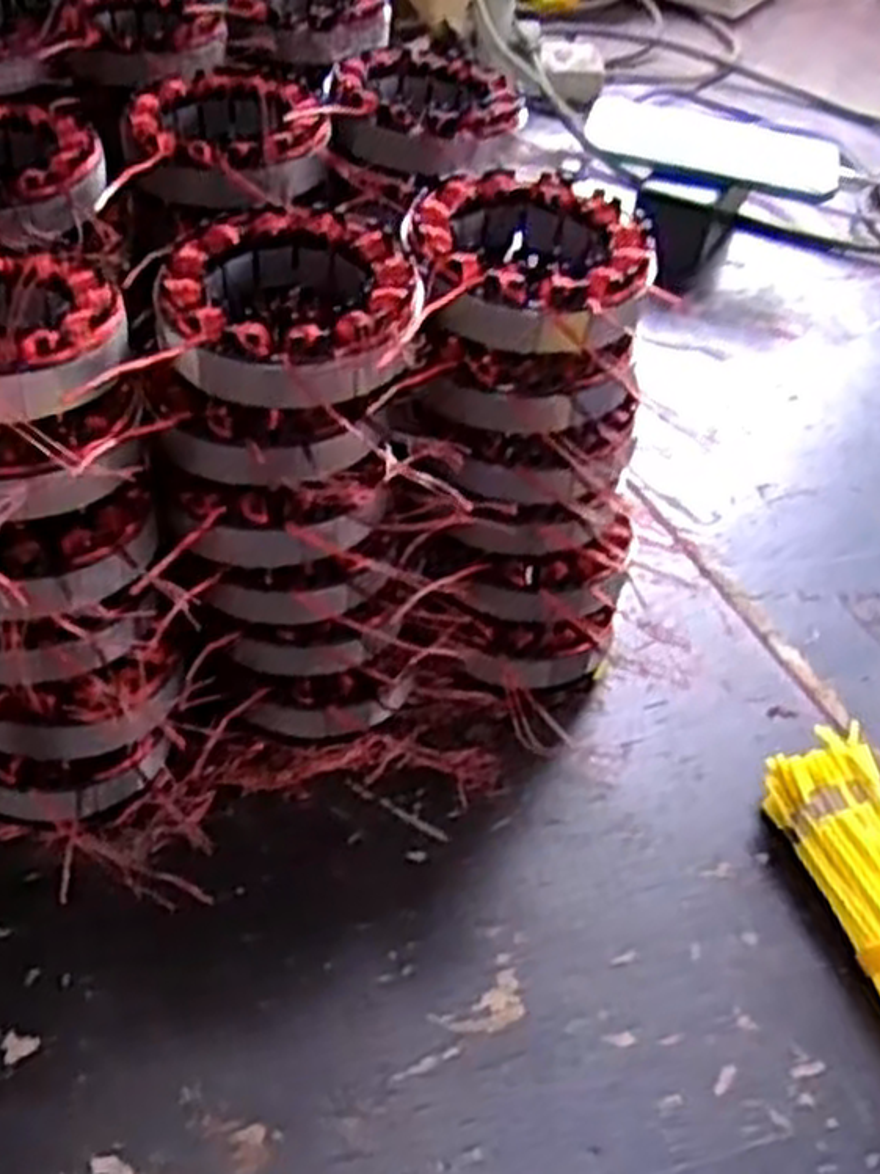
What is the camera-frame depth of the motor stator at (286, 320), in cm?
40.9
